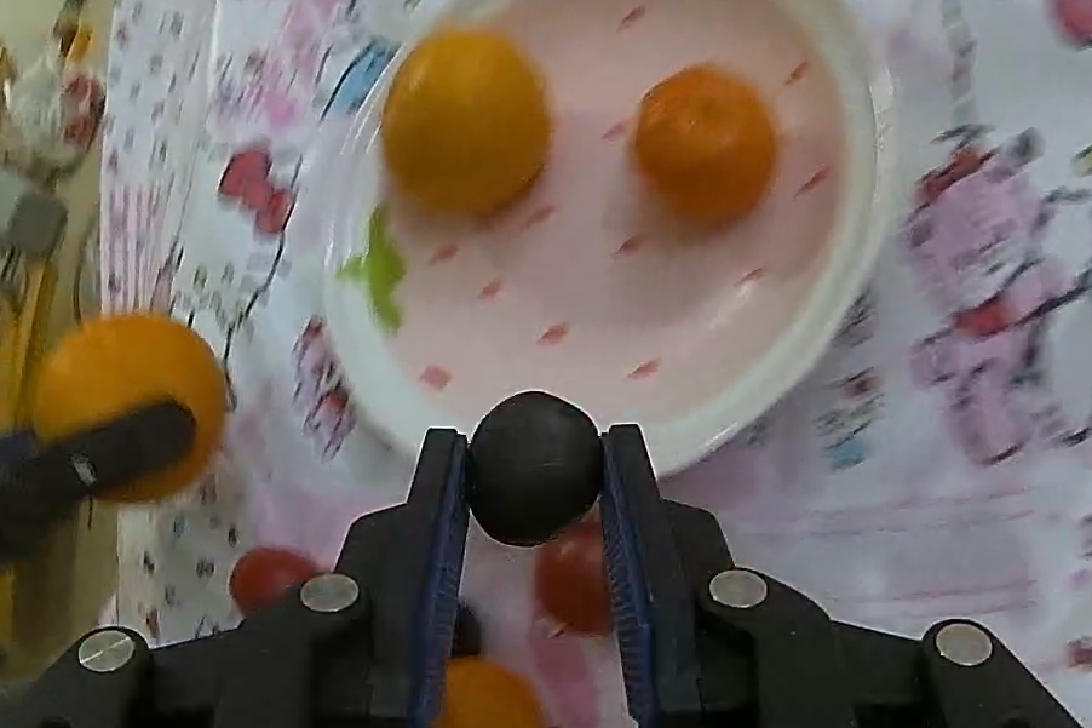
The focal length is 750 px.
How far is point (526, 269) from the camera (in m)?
0.25
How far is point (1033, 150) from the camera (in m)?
0.16
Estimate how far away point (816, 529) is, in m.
0.17
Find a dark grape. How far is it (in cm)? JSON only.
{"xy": [536, 468], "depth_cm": 11.2}
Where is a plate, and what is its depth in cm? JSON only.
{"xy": [848, 231], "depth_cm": 17.5}
